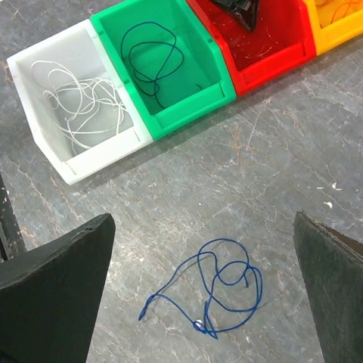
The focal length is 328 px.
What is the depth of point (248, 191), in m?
0.407
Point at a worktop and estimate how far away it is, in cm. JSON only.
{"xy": [310, 189], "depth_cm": 39.9}
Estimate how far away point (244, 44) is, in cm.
48.2
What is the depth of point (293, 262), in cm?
37.2
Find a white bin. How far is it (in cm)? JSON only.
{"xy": [113, 159], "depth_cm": 41.0}
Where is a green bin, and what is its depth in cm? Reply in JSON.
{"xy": [196, 113], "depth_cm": 41.3}
